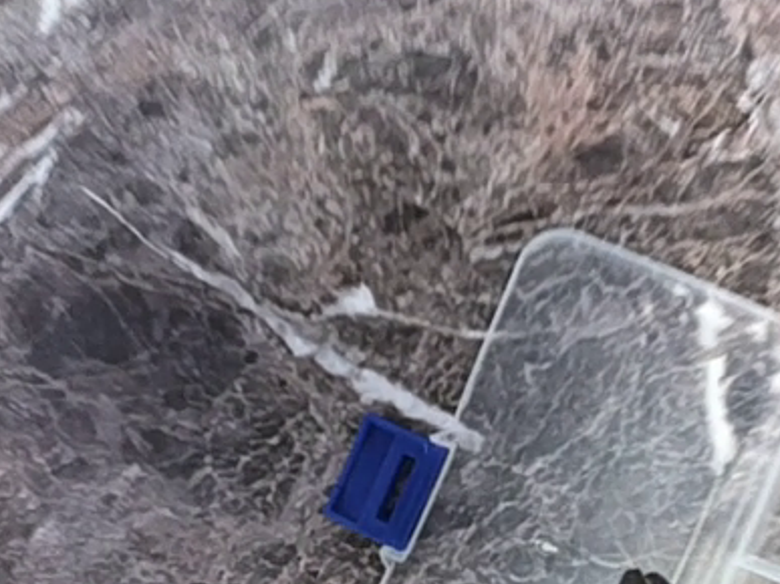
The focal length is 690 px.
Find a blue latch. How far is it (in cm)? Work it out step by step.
Location: (394, 468)
Edge pixels: (345, 465), (428, 502)
Size in pixels = sqrt((428 - 345)^2 + (502 - 465)^2) = 91 px
Physical size ≈ 2.0 cm
Distance = focal length * physical size / size in pixels = 690 * 2.0 / 91 = 15.2 cm
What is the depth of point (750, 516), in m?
0.135
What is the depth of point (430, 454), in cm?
14.3
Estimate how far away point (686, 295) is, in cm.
14.5
